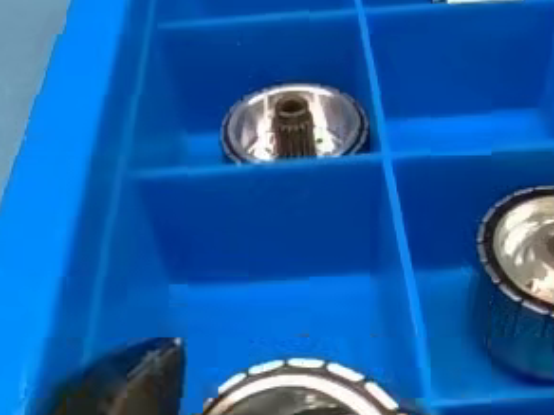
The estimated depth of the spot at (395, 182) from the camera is 6 in.
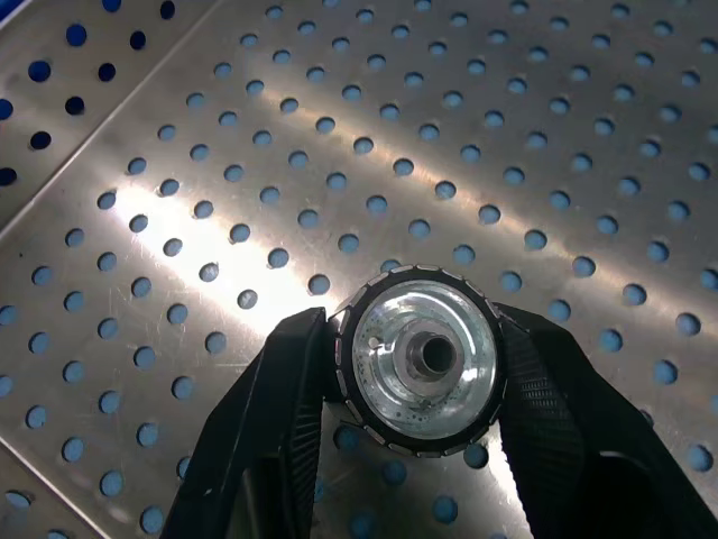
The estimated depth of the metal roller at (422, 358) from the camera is 3 in.
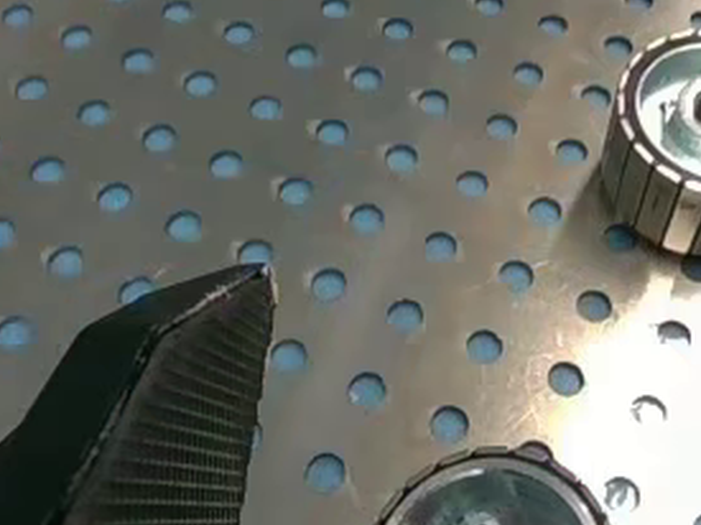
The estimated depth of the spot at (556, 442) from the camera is 7 in.
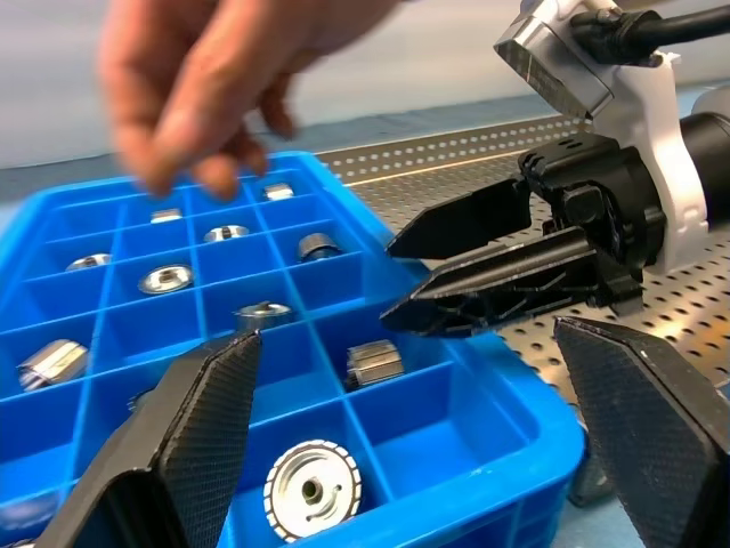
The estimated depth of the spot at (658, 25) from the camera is 5 in.
